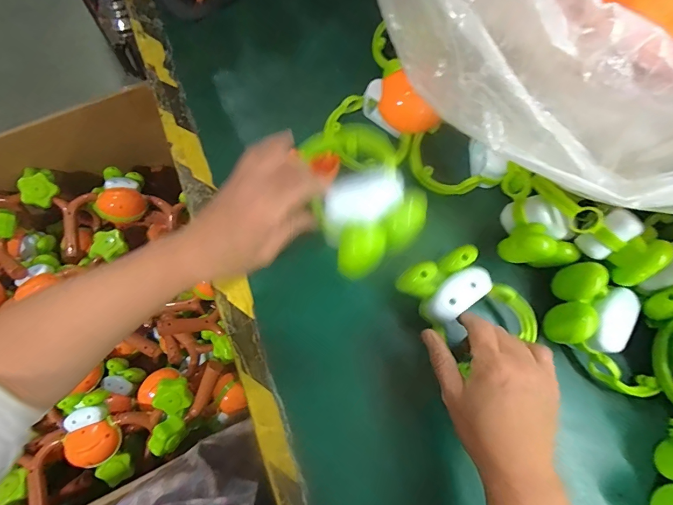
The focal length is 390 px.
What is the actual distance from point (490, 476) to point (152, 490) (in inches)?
14.86

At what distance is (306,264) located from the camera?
432 mm

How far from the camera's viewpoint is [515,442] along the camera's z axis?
0.30 meters

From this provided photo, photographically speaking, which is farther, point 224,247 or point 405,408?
point 405,408

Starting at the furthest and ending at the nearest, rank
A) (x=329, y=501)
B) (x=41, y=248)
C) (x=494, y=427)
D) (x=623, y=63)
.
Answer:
(x=41, y=248), (x=329, y=501), (x=494, y=427), (x=623, y=63)

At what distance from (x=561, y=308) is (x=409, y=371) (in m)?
0.16

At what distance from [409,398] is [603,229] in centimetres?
24.4

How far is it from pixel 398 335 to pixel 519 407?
0.14 m

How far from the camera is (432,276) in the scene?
1.247 feet

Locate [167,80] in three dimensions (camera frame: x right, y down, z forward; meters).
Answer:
(-0.227, -0.228, 0.504)

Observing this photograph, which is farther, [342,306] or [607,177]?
[342,306]

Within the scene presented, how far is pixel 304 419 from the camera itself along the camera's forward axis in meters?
0.41

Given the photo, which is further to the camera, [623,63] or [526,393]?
[526,393]

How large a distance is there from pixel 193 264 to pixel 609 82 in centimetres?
32.6

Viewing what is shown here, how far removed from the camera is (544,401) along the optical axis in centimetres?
31.4

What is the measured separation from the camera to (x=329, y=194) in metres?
0.32

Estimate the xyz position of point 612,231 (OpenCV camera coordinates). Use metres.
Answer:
(0.248, -0.018, 0.372)

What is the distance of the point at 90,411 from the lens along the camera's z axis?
2.083 ft

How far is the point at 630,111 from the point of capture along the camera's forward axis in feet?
0.96

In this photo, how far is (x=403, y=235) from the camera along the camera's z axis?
326 millimetres

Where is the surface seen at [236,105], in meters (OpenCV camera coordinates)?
(-0.133, -0.191, 0.500)

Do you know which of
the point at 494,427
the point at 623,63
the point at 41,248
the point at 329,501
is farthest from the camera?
the point at 41,248

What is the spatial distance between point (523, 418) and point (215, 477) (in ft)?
1.13
